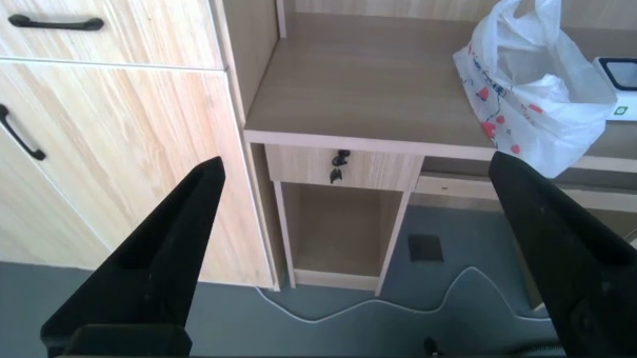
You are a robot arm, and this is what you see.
[request] What is the true 3D distance from the spot at column 160, row 278 to the spot at column 497, row 232?
A) 336.9 cm B) 122.1 cm C) 202.9 cm
[reply] B
[request] The spot at column 160, row 278 is how far from the camera?
A) 14.1 cm B) 8.6 cm C) 23.3 cm D) 38.3 cm
[reply] B
[request] Estimate the camera's range to the spot at column 67, row 315.
A) 14.3 cm B) 3.5 cm C) 28.7 cm D) 7.1 cm
[reply] D
[request] farther from camera: the spot at column 132, row 123 or the spot at column 497, row 232?
A) the spot at column 497, row 232 B) the spot at column 132, row 123
[reply] A
[request] The spot at column 67, row 315 is how far from the spot at column 362, row 143?
A) 49.5 cm B) 96.4 cm C) 187.8 cm
[reply] A
[request] When you look at this photo, can you tell me which of the two, the spot at column 588, row 331 or the spot at column 364, row 151, is positioned farther away from the camera that took it?
A) the spot at column 588, row 331 B) the spot at column 364, row 151
[reply] B
[request] Depth of the spot at column 362, row 143 from the viewer?
A) 105.9 cm B) 401.4 cm C) 206.1 cm D) 54.4 cm
[reply] D
